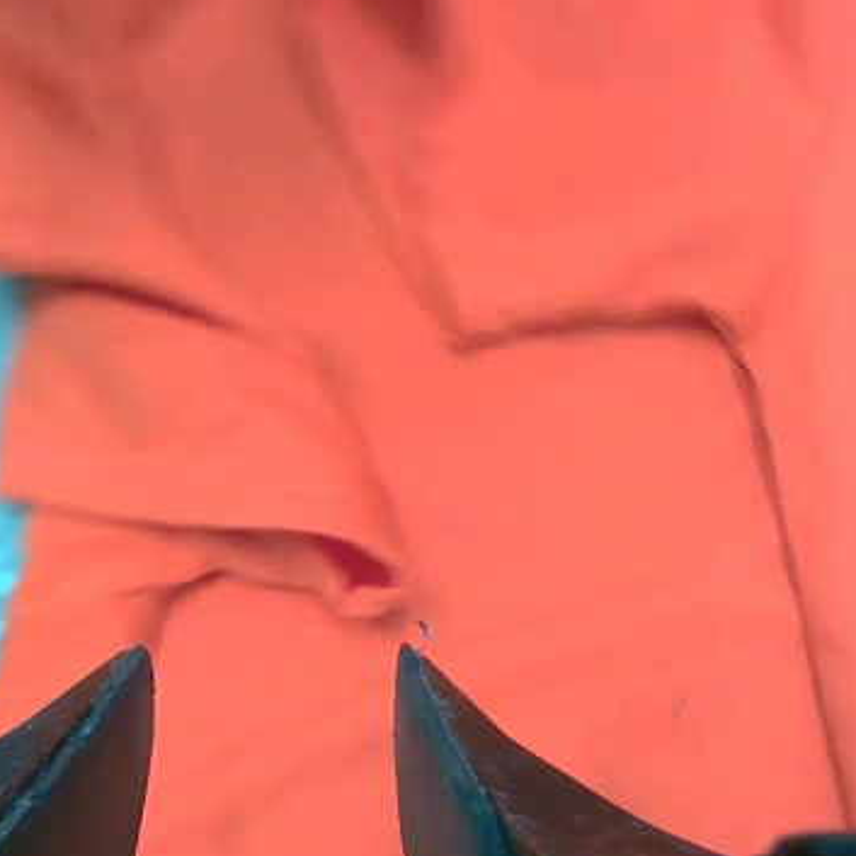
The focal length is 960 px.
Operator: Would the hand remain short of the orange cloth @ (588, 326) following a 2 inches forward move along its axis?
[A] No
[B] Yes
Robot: B
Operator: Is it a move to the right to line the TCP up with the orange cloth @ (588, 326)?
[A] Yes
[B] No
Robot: A
